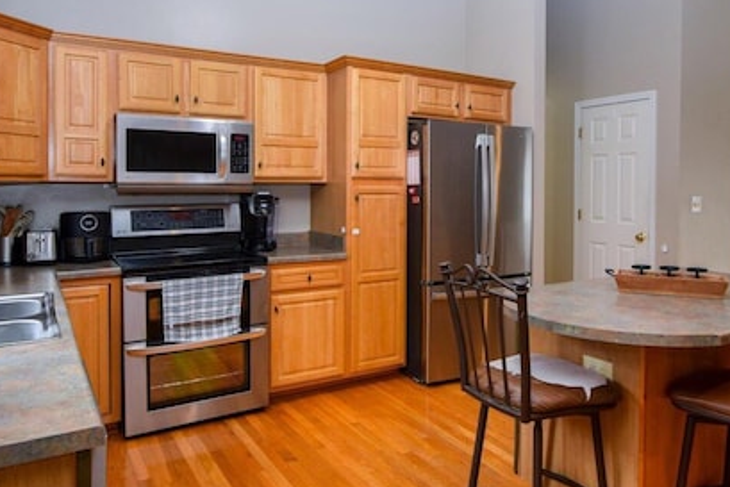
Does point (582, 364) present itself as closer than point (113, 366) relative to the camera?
Yes

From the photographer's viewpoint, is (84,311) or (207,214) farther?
(207,214)

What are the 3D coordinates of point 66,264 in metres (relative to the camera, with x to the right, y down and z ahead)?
(-1.54, 0.10, 3.18)

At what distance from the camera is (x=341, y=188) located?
3751mm

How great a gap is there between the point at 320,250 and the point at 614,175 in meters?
2.57

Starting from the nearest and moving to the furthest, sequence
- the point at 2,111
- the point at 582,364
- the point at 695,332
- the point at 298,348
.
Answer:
the point at 695,332
the point at 582,364
the point at 2,111
the point at 298,348

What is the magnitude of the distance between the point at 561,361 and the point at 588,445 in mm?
314

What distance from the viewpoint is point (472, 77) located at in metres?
4.00

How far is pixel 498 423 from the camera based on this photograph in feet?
10.6

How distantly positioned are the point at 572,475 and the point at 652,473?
1.03ft

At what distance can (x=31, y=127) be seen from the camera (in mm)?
3032

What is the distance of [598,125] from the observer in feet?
15.8

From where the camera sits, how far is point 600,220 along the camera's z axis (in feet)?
15.9

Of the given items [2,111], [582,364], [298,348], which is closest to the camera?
[582,364]

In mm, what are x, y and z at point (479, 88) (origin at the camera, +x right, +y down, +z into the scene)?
(822, -1114, 4075)

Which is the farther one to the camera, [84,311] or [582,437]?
[84,311]

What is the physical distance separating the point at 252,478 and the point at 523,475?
1187 mm

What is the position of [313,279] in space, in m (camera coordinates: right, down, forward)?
(-0.31, 0.21, 3.64)

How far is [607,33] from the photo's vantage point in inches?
183

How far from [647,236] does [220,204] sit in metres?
3.17

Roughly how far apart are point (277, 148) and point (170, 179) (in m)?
0.69

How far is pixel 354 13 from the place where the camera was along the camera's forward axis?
14.2 feet

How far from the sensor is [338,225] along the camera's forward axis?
3.83 meters
